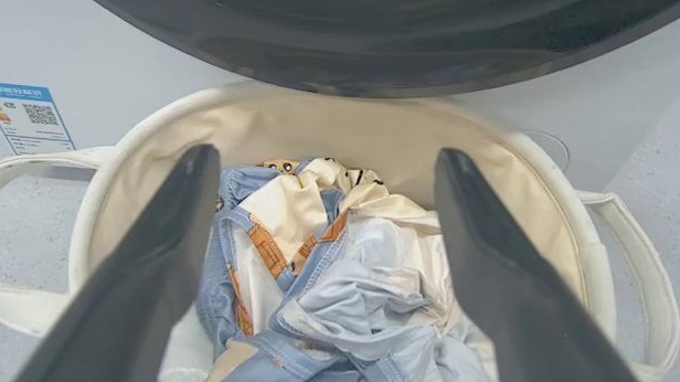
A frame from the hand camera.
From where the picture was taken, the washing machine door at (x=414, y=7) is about 13.0 in away.
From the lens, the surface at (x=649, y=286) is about 15.7 in away.
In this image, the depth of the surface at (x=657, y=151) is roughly 26.6 in.
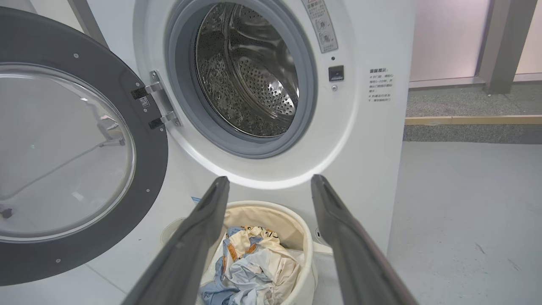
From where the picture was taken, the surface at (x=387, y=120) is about 12.3 in away.
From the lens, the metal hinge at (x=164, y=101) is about 20.0 in away.
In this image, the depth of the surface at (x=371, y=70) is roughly 11.2 in.
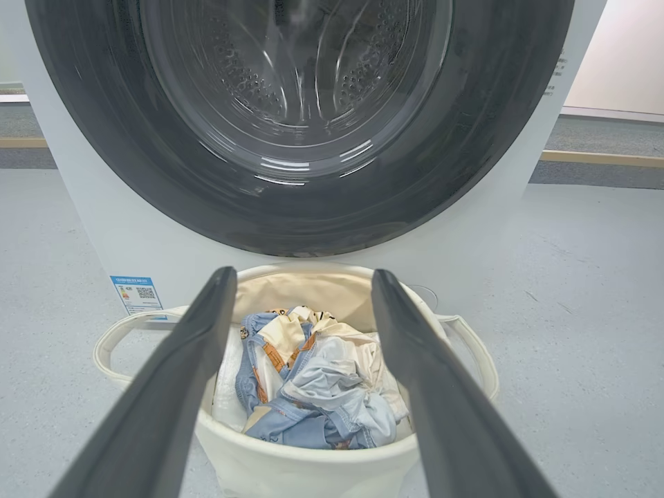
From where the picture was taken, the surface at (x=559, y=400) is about 23.2 in away.
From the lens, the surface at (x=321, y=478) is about 12.7 in away.
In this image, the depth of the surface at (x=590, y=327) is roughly 28.1 in.
